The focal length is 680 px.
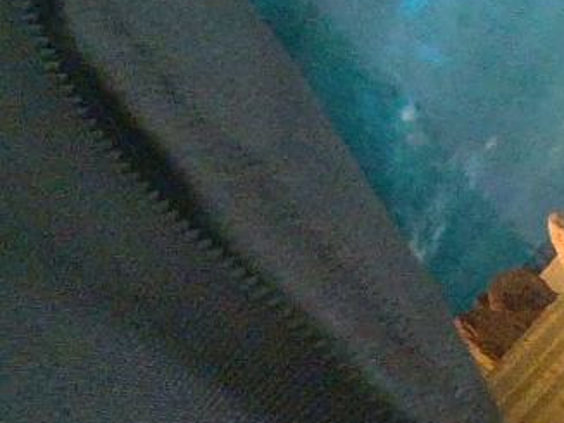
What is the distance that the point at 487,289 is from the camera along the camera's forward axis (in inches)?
4.15

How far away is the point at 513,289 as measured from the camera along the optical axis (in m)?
0.104

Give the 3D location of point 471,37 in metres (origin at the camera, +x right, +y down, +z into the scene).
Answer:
(0.030, -0.028, 0.108)

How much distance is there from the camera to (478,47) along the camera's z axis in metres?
0.107

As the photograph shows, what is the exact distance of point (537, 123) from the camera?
103 mm

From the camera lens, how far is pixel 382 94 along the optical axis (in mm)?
113

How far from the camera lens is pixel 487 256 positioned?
106 mm

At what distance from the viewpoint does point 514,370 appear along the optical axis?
0.337ft

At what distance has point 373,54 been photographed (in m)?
0.113

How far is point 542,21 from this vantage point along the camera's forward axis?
10.3 centimetres
